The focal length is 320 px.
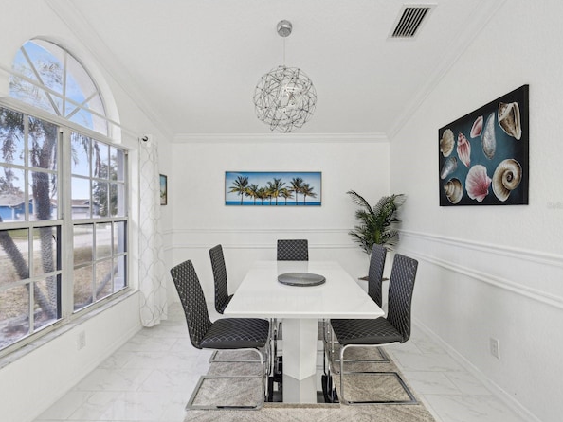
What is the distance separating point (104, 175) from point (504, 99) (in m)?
3.29

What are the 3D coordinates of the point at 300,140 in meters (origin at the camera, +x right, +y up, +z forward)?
(0.28, 1.02, 4.64)

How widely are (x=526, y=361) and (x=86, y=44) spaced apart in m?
3.75

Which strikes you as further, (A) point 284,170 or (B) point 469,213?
(A) point 284,170

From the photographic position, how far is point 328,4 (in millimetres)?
2201

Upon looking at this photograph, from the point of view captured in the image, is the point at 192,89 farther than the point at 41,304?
Yes

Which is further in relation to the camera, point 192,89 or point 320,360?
point 192,89

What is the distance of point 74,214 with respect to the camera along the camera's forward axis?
258 cm

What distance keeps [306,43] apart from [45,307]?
9.16ft

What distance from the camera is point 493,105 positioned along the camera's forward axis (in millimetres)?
2224

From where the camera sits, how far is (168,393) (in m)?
2.29

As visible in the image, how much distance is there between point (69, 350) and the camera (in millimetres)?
2336

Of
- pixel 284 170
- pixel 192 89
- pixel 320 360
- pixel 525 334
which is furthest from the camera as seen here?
pixel 284 170

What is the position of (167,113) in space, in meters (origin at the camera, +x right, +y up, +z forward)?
(-1.39, 1.20, 3.92)

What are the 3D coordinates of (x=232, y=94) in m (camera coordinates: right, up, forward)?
(-0.53, 1.28, 3.51)

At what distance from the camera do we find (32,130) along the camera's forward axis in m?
2.13

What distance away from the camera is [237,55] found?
9.17 ft

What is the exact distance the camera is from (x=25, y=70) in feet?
6.77

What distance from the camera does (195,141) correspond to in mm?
4659

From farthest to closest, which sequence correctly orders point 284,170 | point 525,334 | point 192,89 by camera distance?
point 284,170
point 192,89
point 525,334

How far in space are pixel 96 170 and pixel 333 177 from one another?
3007 mm

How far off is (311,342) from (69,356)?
1.73m

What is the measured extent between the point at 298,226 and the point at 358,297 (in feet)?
8.55
